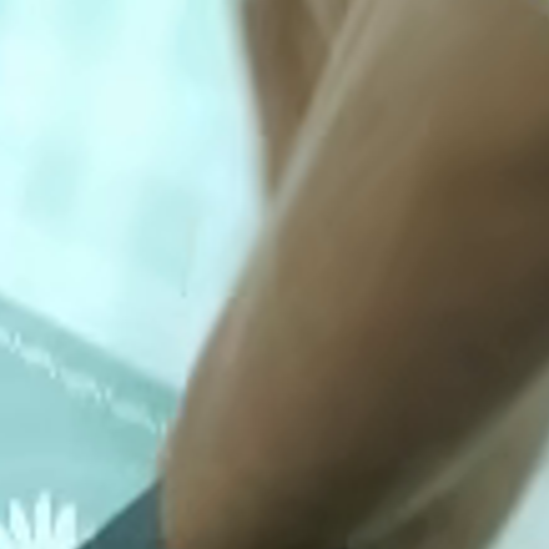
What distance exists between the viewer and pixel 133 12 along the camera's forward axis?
1.628 ft

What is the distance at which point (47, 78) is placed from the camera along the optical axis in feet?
1.761

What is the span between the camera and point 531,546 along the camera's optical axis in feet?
1.245

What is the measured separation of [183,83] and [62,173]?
8.7cm

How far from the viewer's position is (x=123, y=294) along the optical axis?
19.90 inches

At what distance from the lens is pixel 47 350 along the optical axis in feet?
1.782

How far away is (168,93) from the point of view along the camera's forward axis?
482 mm

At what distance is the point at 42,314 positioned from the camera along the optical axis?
0.545 m

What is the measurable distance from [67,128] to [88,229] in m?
0.048

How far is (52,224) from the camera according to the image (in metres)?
0.536

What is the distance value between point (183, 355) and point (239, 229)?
0.061 metres

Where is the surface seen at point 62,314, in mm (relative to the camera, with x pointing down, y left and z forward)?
(19, 99, 535)

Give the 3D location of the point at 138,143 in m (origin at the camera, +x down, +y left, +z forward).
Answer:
(-0.057, 0.059, 0.495)

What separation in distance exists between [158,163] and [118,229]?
0.038 metres

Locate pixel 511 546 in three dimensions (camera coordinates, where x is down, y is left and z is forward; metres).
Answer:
(0.089, -0.077, 0.384)

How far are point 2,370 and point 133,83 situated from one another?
16.6 cm

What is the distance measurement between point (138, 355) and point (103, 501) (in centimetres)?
7.2

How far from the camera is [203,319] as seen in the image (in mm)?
474
